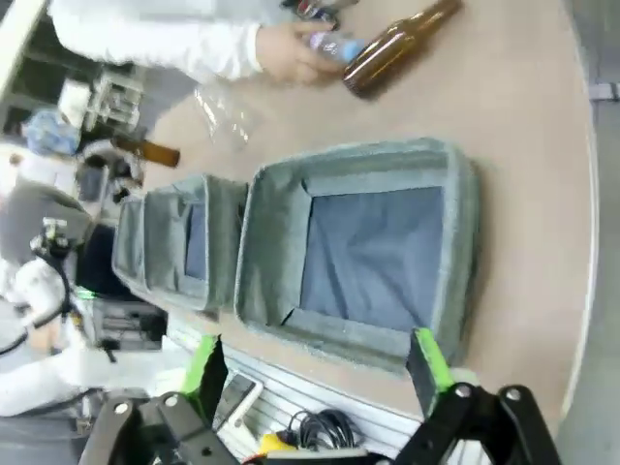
From the camera's point of view, how much farther is the spot at pixel (484, 232) than the spot at pixel (551, 199)?
4.7 cm
Let me check the distance from the spot at pixel (459, 251) to the spot at pixel (429, 263).
8.2 cm
Depth of the spot at pixel (124, 315) from the viewer?
246.1 cm
From the camera's point of view, which is nearer: the spot at pixel (429, 263) or the spot at pixel (410, 449)?
the spot at pixel (410, 449)
What depth does the camera see the spot at pixel (268, 63) at?
52.0 cm
I want to know how far the spot at pixel (410, 449) is from the spot at pixel (124, 315).
287.2 cm
what is distance of the spot at pixel (459, 251) to the camera
27.7 cm
